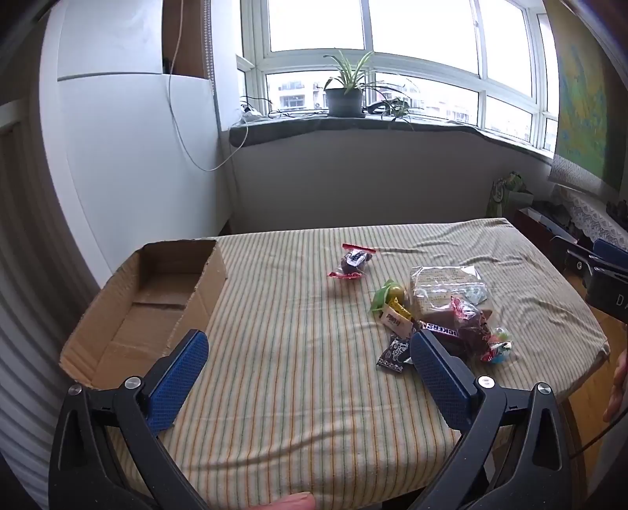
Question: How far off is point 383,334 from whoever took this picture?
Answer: The camera is 25.7 centimetres from point 383,334.

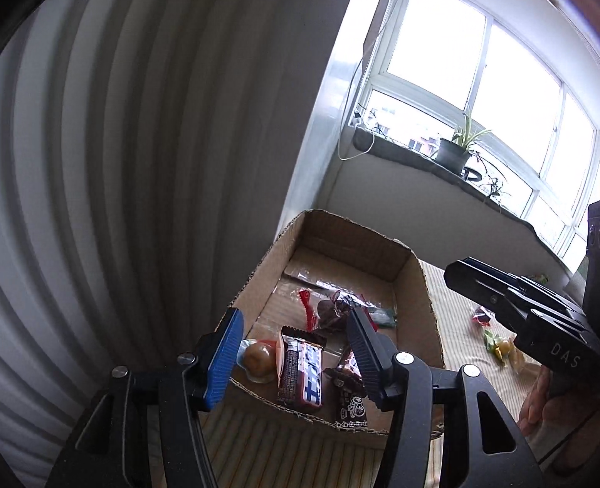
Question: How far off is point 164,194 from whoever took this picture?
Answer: The camera is 21.5 centimetres from point 164,194.

